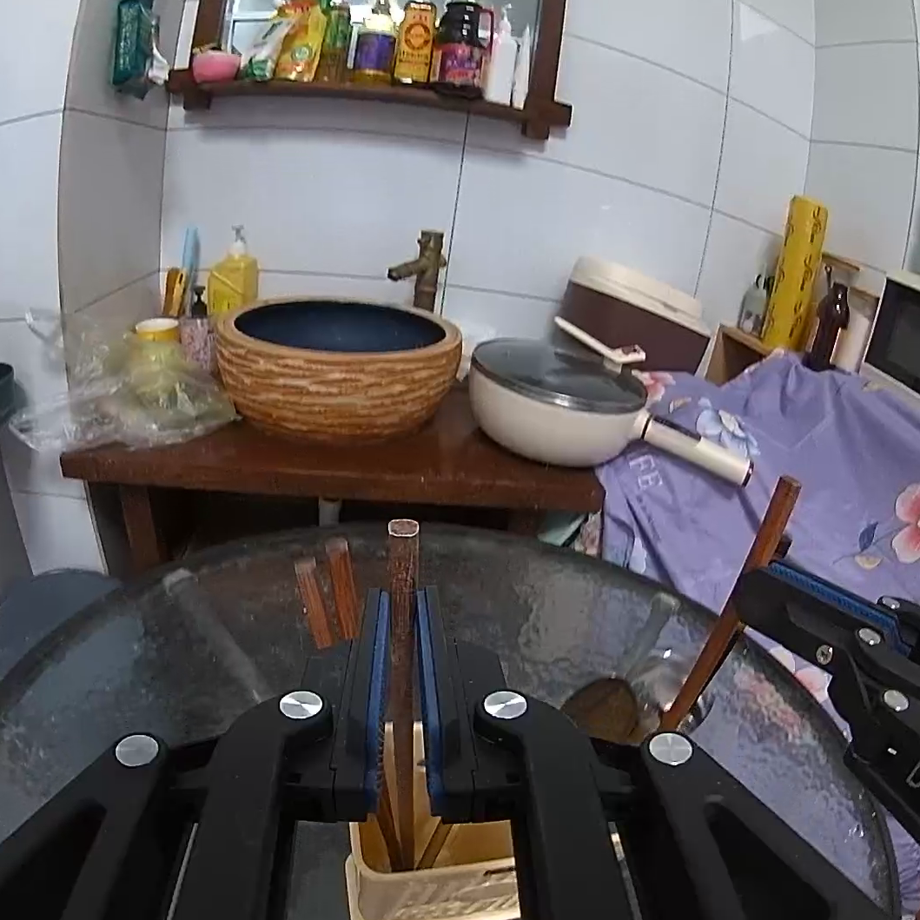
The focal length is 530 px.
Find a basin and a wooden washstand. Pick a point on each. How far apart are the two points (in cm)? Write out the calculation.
Basin: at (338, 366), depth ≈ 66.3 cm
Wooden washstand: at (319, 462), depth ≈ 71.4 cm
Offset in the image plane ≈ 12.6 cm
Depth offset = 71.4 - 66.3 = 5.1 cm
Distance = sqrt(offset in the image plane^2 + depth offset^2) = sqrt(12.6^2 + 5.1^2) = 13.6 cm
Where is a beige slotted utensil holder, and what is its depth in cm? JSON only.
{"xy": [437, 892], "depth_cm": 16.7}
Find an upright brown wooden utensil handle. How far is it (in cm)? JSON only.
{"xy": [404, 565], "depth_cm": 11.9}
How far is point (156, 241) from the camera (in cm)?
92.8
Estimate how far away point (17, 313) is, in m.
0.603
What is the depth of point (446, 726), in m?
0.074
